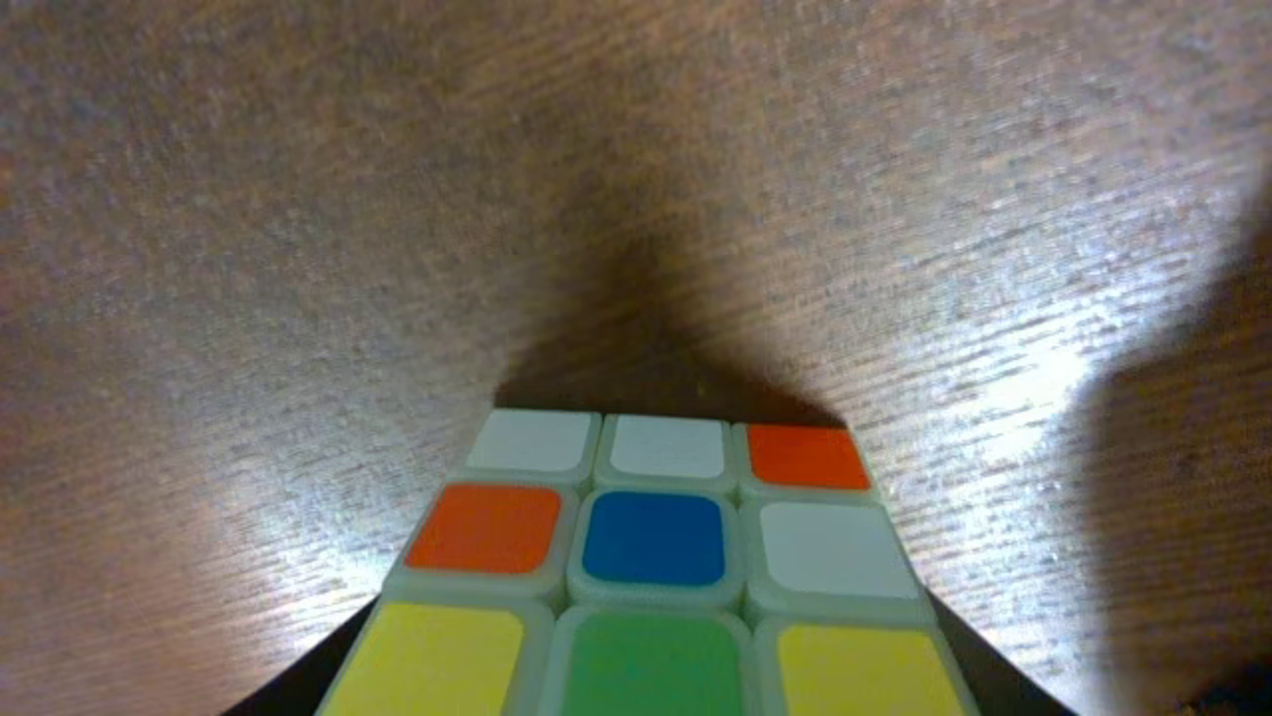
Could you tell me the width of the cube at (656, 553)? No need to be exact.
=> Maybe 2 centimetres.
